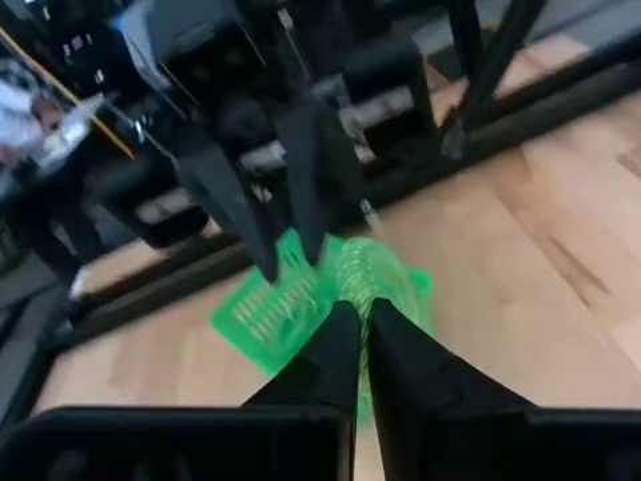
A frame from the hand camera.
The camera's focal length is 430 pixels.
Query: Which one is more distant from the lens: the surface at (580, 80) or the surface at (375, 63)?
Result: The surface at (580, 80).
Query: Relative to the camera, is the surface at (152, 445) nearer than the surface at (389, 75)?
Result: Yes.
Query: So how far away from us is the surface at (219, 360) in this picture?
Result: About 39.3 cm.
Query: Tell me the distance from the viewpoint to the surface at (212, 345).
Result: About 41.2 cm.
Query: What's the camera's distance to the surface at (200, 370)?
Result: About 39.4 cm.
